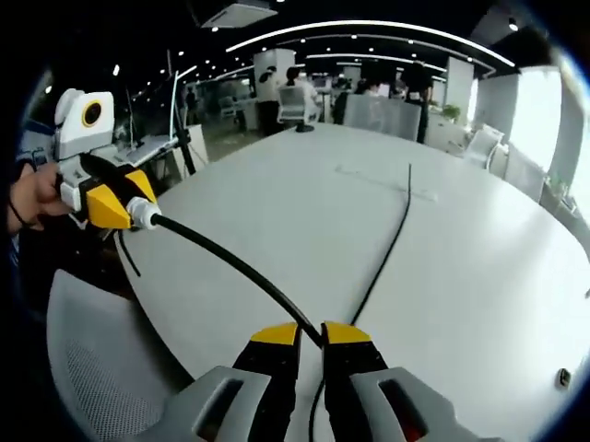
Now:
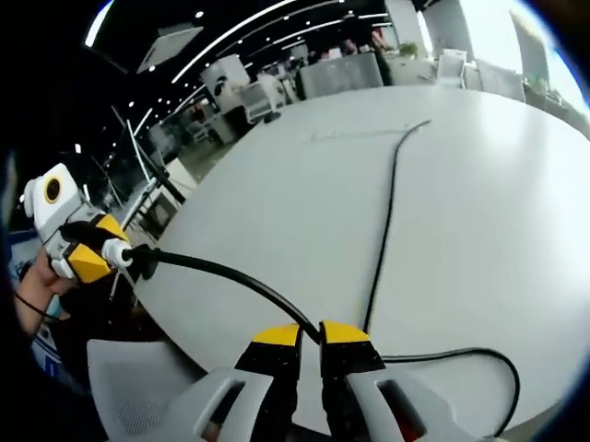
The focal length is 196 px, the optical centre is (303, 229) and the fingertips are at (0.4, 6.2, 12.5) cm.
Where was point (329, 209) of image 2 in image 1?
[332, 242]
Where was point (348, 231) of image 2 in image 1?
[344, 266]
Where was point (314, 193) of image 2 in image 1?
[322, 222]
